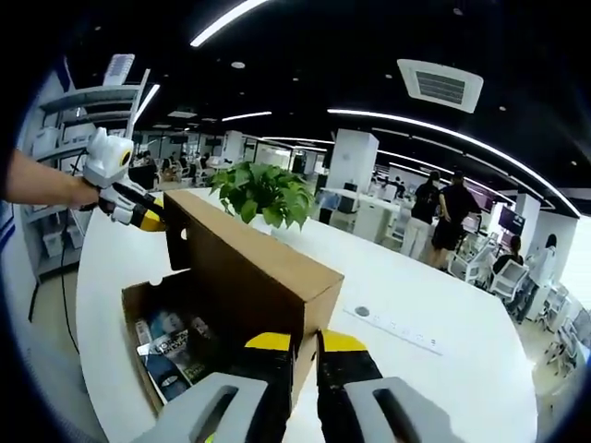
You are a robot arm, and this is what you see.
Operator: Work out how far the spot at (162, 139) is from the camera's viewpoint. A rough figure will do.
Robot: 4.37 m.
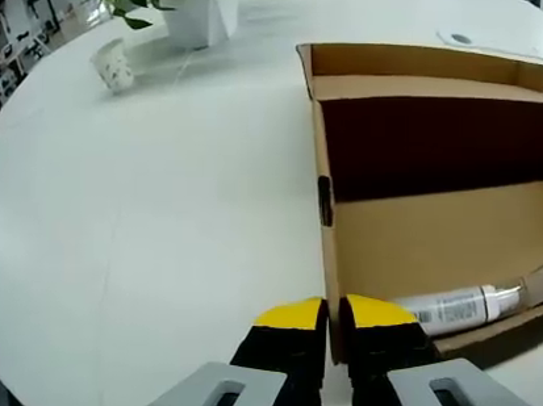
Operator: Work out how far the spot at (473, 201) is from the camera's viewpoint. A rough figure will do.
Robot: 0.20 m.
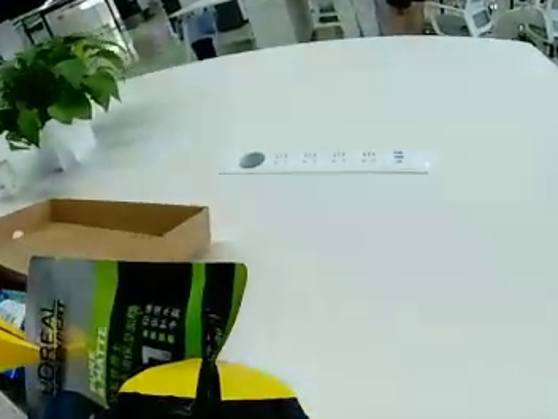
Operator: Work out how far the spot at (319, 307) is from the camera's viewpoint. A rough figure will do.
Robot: 0.30 m.
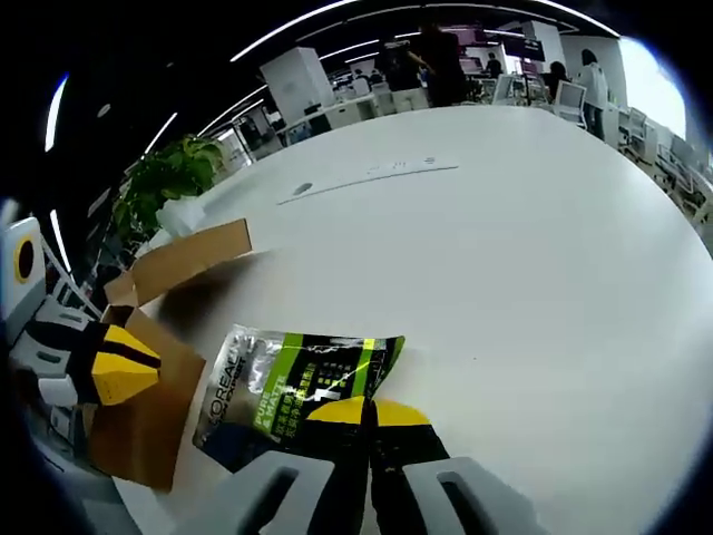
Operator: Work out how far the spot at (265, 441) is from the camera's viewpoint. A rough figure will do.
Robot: 0.11 m.
